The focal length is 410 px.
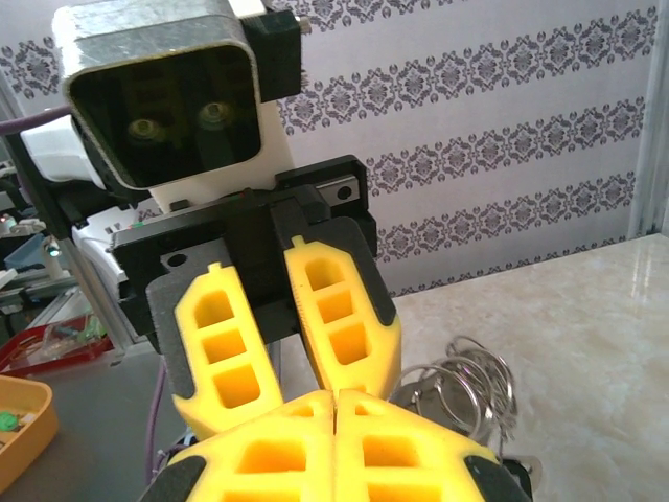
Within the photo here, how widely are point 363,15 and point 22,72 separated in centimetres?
49.9

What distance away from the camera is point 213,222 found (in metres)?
0.140

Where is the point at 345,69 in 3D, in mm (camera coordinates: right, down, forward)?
(16, -284, 626)

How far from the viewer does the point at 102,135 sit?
0.326 feet

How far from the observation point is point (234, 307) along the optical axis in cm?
11.9

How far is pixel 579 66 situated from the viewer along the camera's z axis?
0.665 m

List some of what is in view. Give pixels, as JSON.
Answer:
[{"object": "orange bin", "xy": [21, 424]}]

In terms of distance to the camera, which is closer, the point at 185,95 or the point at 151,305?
the point at 185,95

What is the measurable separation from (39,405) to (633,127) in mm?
1070

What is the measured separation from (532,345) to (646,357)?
128 millimetres

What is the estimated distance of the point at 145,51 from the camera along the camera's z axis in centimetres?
9.0

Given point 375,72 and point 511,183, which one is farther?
point 511,183

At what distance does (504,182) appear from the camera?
739mm

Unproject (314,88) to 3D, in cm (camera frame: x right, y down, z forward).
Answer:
(-3.2, -25.7, 63.2)

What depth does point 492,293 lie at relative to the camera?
0.684 m

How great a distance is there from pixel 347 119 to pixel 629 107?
1.622ft

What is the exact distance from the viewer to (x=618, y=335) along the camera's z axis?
54.4 cm

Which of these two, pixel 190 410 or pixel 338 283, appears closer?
pixel 190 410
